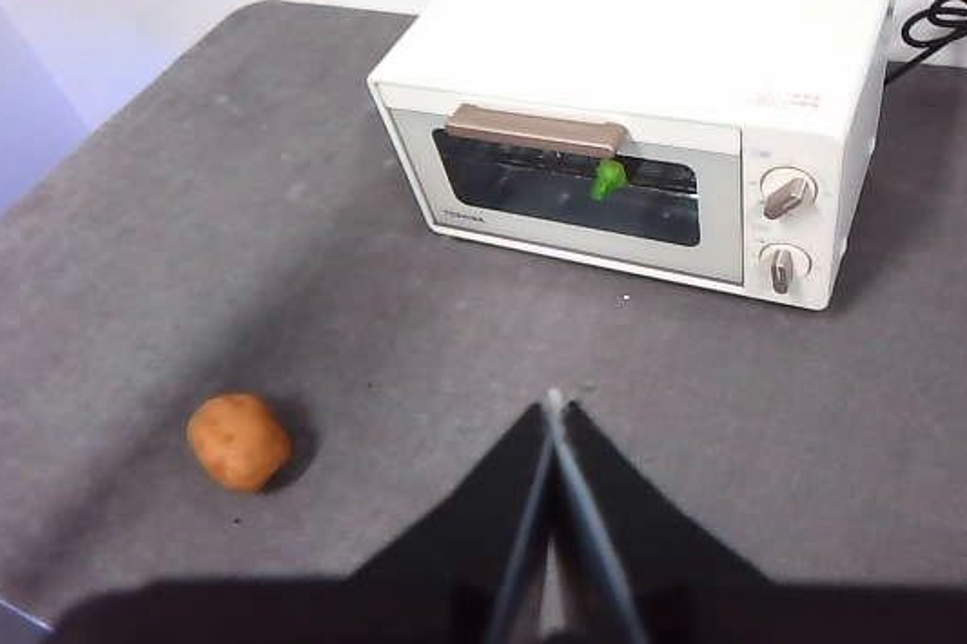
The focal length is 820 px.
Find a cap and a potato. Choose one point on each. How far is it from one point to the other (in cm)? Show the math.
Cap: pixel (605, 176), depth: about 62.5 cm
Potato: pixel (240, 438), depth: about 61.3 cm
Offset across the image: about 33.7 cm
Depth offset = 62.5 - 61.3 = 1.2 cm
Distance = sqrt(offset across the image^2 + depth offset^2) = sqrt(33.7^2 + 1.2^2) = 33.7 cm
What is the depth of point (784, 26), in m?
0.591
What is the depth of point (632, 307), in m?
0.702
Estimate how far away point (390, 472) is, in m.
0.634
